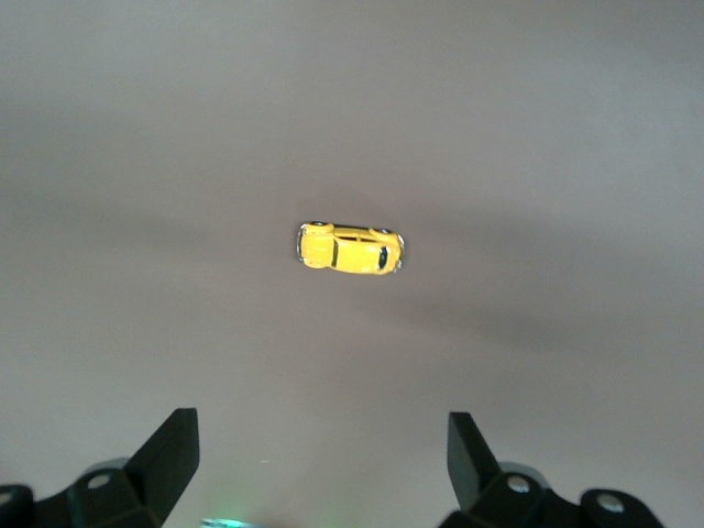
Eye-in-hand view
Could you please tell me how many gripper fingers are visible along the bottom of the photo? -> Two gripper fingers
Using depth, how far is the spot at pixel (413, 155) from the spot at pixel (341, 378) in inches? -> Close to 11.0 inches.
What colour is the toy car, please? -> The toy car is yellow.
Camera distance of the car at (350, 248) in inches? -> The car at (350, 248) sits about 16.9 inches away.
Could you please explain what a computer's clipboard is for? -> A clipboard temporarily holds copied or cut data so that it can be pasted elsewhere.
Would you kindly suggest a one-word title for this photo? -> Alone
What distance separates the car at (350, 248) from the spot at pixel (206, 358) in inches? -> Roughly 9.3 inches.
